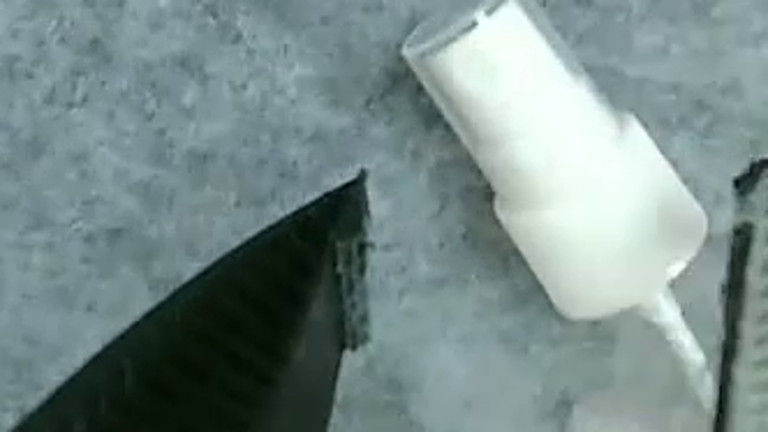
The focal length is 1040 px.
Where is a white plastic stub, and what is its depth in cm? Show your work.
Location: (600, 213)
Edge pixels: (496, 193), (613, 109)
Span in the image = sqrt((613 - 496)^2 + (193 - 109)^2) = 144 px
Physical span ≈ 1.9 cm
Distance from the camera = focal length * physical span / span in the image = 1040 * 1.9 / 144 = 13.7 cm
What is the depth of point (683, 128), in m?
0.144
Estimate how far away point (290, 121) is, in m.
0.144
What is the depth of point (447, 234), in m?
0.149
